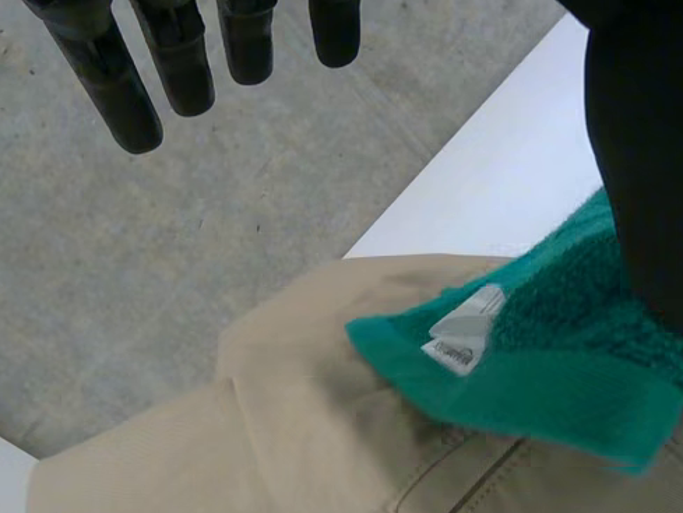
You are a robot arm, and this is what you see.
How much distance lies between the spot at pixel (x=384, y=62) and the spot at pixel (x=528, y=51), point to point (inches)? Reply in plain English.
The spot at pixel (x=384, y=62) and the spot at pixel (x=528, y=51) sit about 7.7 inches from each other.
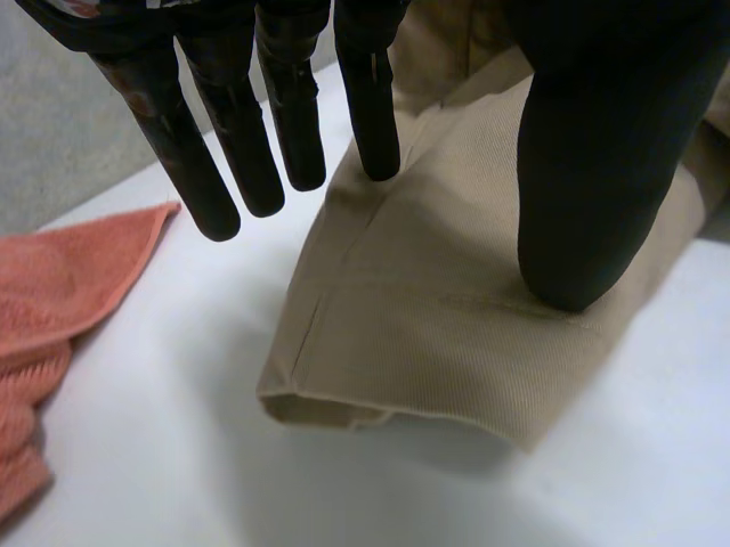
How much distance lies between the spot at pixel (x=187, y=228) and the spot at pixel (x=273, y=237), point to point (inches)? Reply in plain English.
The spot at pixel (x=187, y=228) and the spot at pixel (x=273, y=237) sit about 3.2 inches from each other.
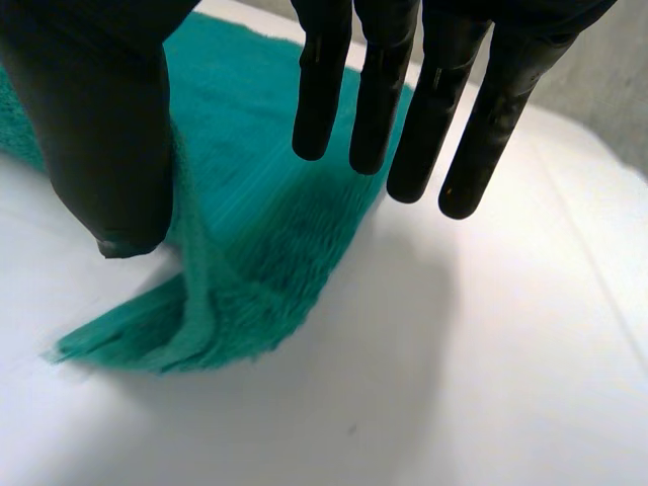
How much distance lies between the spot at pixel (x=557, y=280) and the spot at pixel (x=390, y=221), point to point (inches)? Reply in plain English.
The spot at pixel (x=557, y=280) and the spot at pixel (x=390, y=221) sit about 3.7 inches from each other.
